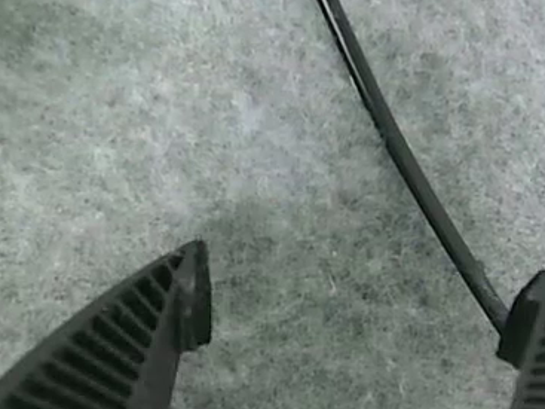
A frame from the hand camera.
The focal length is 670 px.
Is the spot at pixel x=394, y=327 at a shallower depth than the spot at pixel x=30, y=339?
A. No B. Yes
A.
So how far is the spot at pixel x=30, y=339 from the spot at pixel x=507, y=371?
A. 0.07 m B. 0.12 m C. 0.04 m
B.
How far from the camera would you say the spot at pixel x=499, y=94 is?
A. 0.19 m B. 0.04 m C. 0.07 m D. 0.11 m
A.
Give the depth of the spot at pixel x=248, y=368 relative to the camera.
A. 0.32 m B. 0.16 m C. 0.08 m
B.
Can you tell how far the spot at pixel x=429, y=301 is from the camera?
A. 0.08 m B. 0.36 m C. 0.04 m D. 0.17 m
D.
